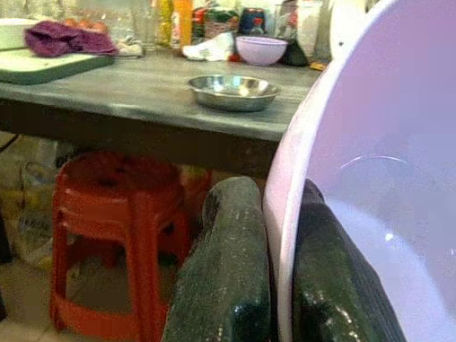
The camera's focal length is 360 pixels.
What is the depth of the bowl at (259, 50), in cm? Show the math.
Real size ≈ 12.1 cm
Endpoints: (238, 49), (284, 52)
Apparent size = sqrt((284 - 238)^2 + (52 - 49)^2) = 46 px
Depth = focal length * real size / apparent size = 360 * 12.1 / 46 = 94.7 cm
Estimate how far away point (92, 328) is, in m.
0.915
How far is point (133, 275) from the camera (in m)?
0.870
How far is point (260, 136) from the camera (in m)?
0.522
